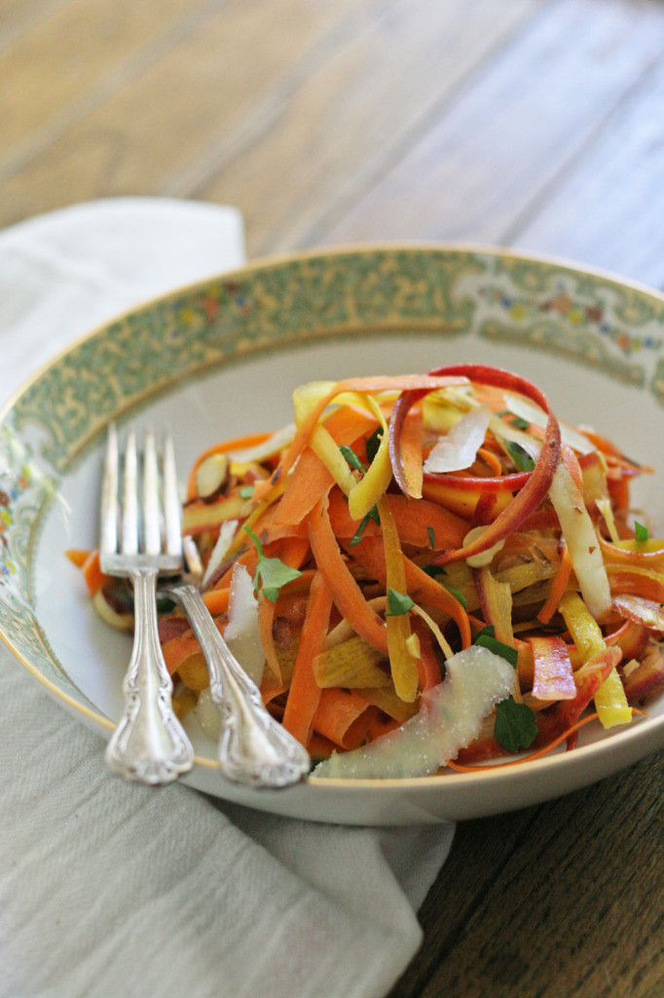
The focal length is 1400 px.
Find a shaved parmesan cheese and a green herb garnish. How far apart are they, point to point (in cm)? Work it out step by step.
Shaved parmesan cheese: pixel (432, 722), depth ≈ 46.5 cm
Green herb garnish: pixel (271, 572), depth ≈ 50.5 cm
Offset across the image ≈ 7.4 cm
Depth offset = 50.5 - 46.5 = 4.0 cm
Distance = √(offset across the image² + depth offset²) = √(7.4² + 4.0²) = 8.4 cm
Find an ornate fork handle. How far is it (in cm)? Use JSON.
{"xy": [148, 702], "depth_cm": 43.9}
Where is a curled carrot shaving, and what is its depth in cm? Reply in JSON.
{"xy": [304, 662], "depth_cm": 48.8}
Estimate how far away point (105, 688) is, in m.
0.517
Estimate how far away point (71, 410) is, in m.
0.604
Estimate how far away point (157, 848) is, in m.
0.467
